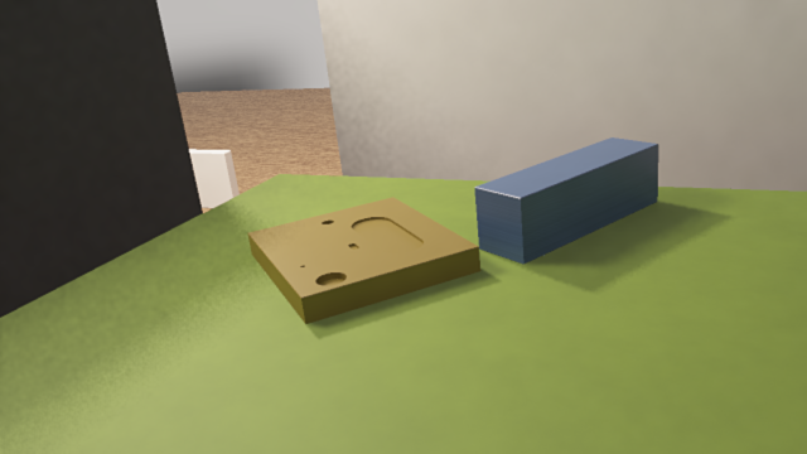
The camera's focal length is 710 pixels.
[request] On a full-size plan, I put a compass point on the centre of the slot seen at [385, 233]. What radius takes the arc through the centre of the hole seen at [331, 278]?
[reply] 11.8 cm
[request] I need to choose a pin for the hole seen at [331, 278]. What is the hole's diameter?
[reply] 3.0 cm
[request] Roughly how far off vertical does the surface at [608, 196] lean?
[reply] 0°
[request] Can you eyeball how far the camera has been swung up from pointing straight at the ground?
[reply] 70°
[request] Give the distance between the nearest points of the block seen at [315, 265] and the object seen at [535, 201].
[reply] 2.8 cm
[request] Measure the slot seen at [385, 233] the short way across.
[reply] 4.8 cm
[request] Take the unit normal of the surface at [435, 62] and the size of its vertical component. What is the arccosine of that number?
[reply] 90°
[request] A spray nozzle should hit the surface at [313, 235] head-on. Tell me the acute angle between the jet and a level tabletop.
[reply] 90°
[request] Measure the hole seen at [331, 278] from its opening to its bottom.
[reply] 0.7 cm
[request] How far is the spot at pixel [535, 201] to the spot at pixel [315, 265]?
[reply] 23.1 cm
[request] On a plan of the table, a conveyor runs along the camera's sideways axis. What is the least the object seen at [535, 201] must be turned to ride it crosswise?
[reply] 54°
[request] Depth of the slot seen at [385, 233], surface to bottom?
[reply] 0.4 cm
